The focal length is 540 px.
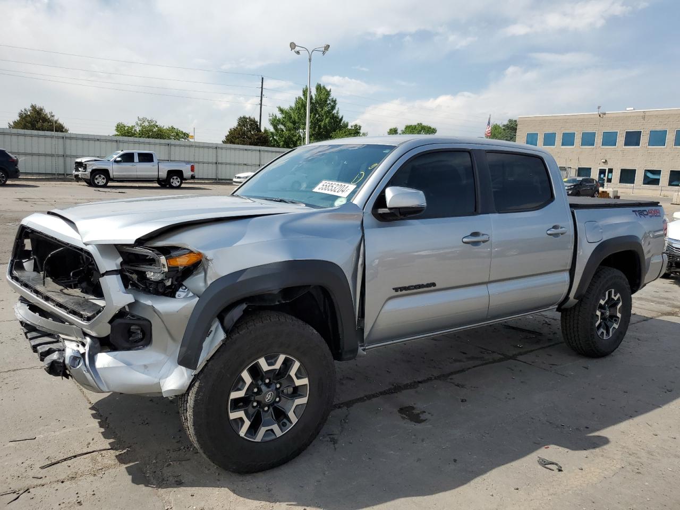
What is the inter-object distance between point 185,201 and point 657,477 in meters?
3.30

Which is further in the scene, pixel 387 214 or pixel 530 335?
pixel 530 335

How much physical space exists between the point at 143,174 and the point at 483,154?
83.7ft

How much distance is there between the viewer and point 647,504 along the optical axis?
2.87 meters

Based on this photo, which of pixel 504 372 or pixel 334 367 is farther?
pixel 504 372

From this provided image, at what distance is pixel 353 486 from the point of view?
2.91 metres

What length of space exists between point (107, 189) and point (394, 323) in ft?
76.7

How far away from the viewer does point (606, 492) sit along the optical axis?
117 inches

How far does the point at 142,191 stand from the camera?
23.9 m

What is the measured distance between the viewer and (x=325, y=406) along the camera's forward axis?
10.4ft

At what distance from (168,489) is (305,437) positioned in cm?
77

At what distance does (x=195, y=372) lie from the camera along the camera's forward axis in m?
2.70

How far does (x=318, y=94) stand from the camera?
169ft

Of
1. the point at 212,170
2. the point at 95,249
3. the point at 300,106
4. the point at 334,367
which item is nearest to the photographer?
the point at 95,249

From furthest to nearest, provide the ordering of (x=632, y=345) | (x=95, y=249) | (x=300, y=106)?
(x=300, y=106), (x=632, y=345), (x=95, y=249)

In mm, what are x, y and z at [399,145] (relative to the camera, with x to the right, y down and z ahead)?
(409, -748, 3732)

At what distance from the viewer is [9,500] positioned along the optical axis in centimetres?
265

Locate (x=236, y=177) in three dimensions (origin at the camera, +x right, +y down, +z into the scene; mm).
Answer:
(-1317, -985, 6945)

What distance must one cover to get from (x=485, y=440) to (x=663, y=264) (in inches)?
132

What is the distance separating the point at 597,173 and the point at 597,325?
60985 mm

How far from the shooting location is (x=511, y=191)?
432cm

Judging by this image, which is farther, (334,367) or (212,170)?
(212,170)

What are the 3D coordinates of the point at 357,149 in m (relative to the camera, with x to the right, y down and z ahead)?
(0.13, -0.77, 3.96)
